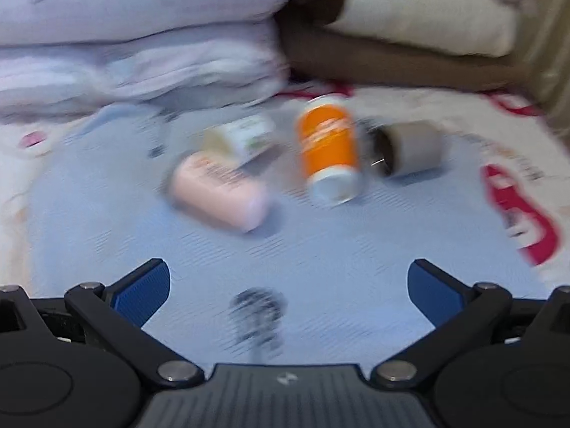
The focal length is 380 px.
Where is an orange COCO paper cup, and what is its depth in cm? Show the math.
Pixel: (326, 127)
Opposite edges: (301, 155), (355, 147)
Size in pixels = √((355 − 301)² + (155 − 147)²) = 55 px
Actual size ≈ 7.1 cm
Depth = focal length × actual size / size in pixels = 380 × 7.1 / 55 = 49.1 cm
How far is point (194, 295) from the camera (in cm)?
36.3
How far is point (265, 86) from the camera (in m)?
0.629
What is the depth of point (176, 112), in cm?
58.3
